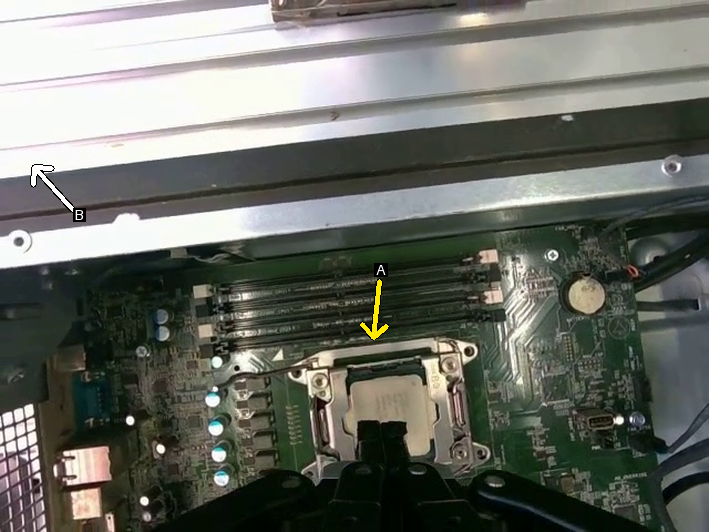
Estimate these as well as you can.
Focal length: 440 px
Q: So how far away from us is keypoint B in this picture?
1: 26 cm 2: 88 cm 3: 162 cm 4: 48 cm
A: 1
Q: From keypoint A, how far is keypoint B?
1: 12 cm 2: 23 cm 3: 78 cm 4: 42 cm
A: 2
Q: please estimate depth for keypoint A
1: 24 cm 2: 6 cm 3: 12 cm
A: 1
